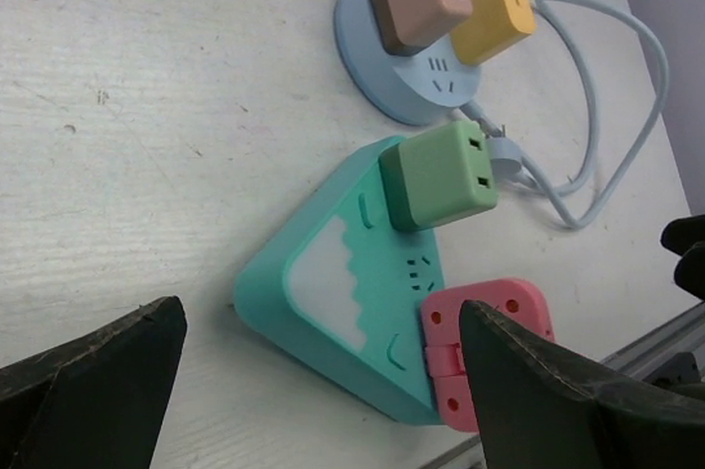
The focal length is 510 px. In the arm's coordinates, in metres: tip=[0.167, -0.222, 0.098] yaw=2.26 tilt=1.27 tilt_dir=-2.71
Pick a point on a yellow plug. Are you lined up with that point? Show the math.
Yellow plug: pixel (500, 21)
Going straight down, the gripper lands at: (198, 340)
Error right in the image ≈ 0.133 m
Error up in the image ≈ 0.186 m
Image right, in the arm's axes = (cos(yaw), sin(yaw)) = (cos(2.26), sin(2.26)) = (-0.636, 0.772)
Image up, in the arm's axes = (-sin(yaw), cos(yaw)) = (-0.772, -0.636)
Move = error right × image right + error up × image up = 0.133 × (-0.636, 0.772) + 0.186 × (-0.772, -0.636) = (-0.228, -0.016) m
New position = tip + move = (0.167, -0.222) + (-0.228, -0.016) = (-0.061, -0.238) m
Length of the move = √((-0.228)² + (-0.016)²) = 0.229 m
Lined up (within 0.02 m)? 0.229 ≥ 0.02, so no
